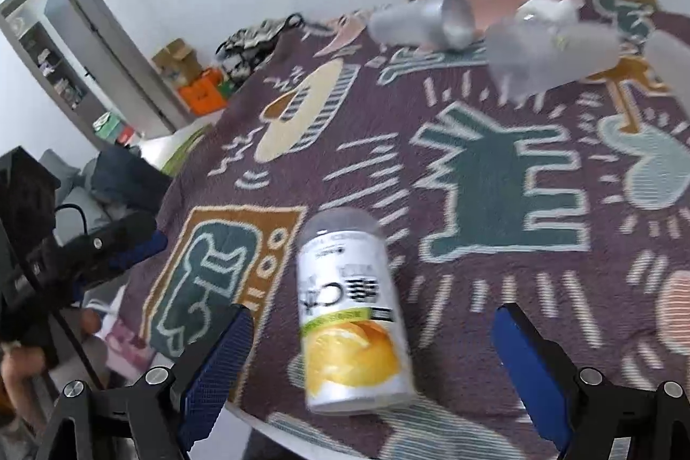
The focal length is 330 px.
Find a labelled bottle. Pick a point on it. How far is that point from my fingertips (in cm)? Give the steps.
Where the fingertips would meet: pixel (374, 308), depth ≈ 12.9 cm
Labelled bottle: pixel (349, 312), depth ≈ 17.3 cm
Forward = object depth - fingertip depth = 17.3 - 12.9 = 4.4 cm
Right of the fingertips ≈ -1.3 cm
Down from the fingertips ≈ 1.5 cm
Total distance = √(forward² + right² + down²) = √(4.4² + (-1.3)² + 1.5²) = 4.8 cm
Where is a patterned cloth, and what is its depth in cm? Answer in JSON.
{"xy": [581, 203], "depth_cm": 22.0}
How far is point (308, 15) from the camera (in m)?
1.730
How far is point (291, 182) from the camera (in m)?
0.348
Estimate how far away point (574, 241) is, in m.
0.207
